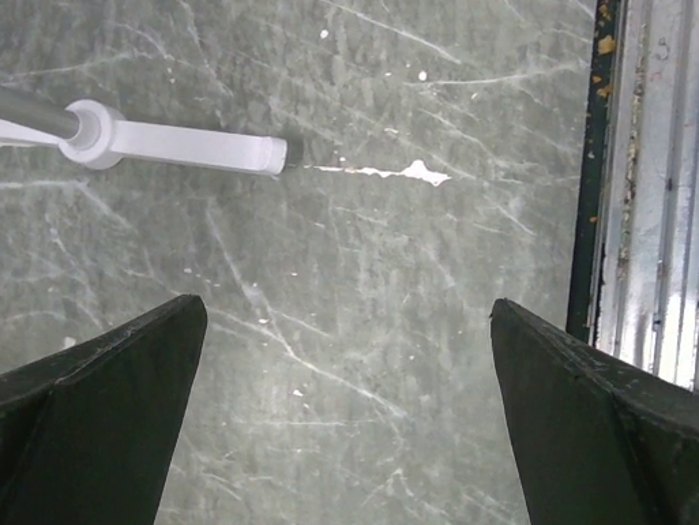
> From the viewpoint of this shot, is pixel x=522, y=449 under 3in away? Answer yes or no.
no
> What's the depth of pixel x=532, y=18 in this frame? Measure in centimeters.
The depth is 42.4cm.
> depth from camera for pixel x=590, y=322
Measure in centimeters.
Roughly 41.7cm.
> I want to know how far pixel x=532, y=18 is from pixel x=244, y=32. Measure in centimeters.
Somewhere around 24.9cm.
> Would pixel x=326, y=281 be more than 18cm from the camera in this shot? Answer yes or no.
yes
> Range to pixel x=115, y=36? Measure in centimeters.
Estimated at 49.9cm.
